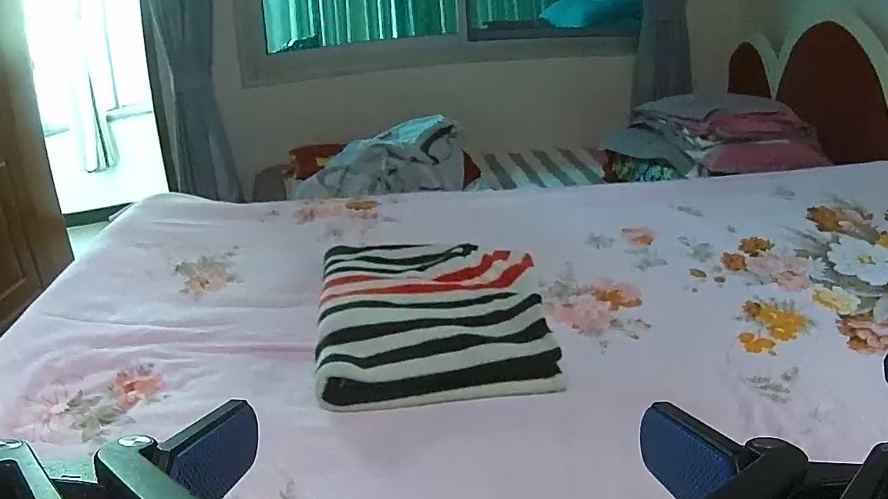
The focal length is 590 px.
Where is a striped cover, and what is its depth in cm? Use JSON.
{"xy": [414, 323], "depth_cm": 53.7}
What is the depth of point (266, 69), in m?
2.15
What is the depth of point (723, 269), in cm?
70.4
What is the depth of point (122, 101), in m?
3.36
